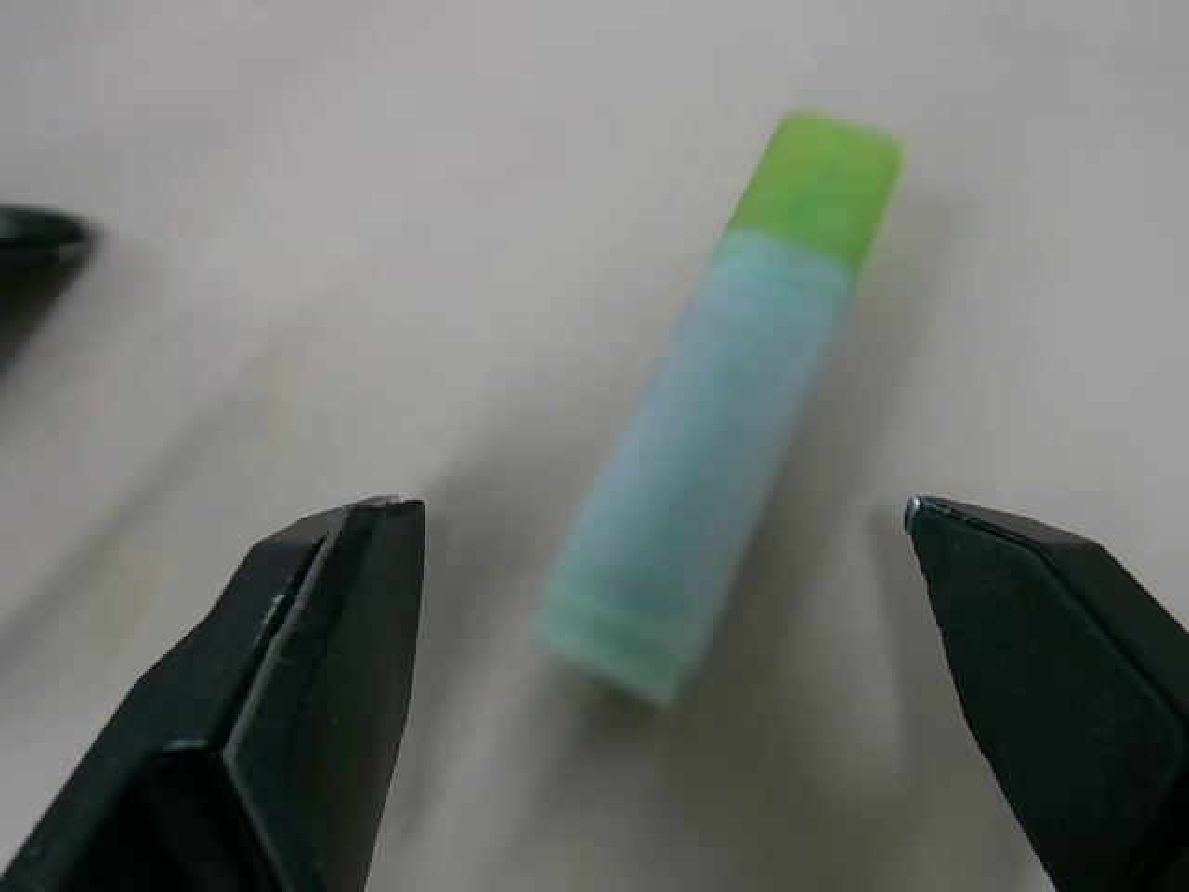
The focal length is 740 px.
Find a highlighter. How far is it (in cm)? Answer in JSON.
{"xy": [727, 419], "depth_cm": 10.8}
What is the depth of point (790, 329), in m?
0.11
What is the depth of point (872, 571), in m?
0.11
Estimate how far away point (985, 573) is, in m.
0.08
